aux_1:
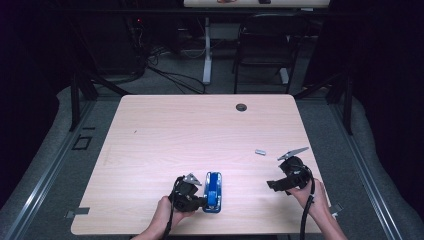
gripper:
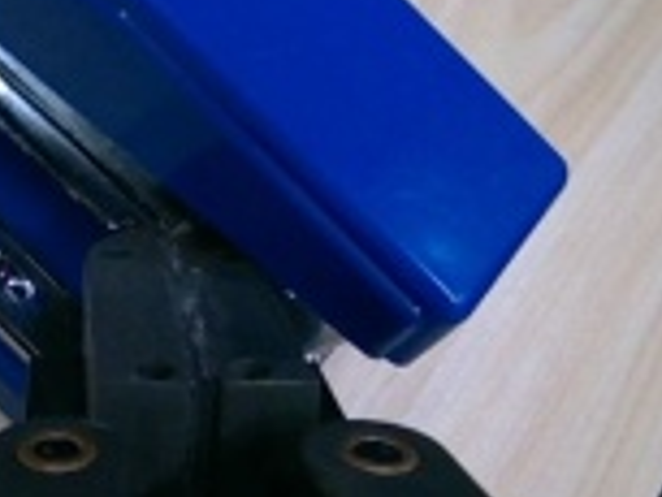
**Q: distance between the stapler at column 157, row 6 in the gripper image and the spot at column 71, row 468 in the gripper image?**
51 millimetres

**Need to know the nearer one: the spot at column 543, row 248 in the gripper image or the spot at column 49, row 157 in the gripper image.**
the spot at column 49, row 157 in the gripper image

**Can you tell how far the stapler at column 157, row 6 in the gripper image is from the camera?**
97 millimetres

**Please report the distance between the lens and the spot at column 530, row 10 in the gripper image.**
188 millimetres

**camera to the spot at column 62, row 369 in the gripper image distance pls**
90 millimetres

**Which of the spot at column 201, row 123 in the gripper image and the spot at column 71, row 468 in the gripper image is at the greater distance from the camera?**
the spot at column 201, row 123 in the gripper image

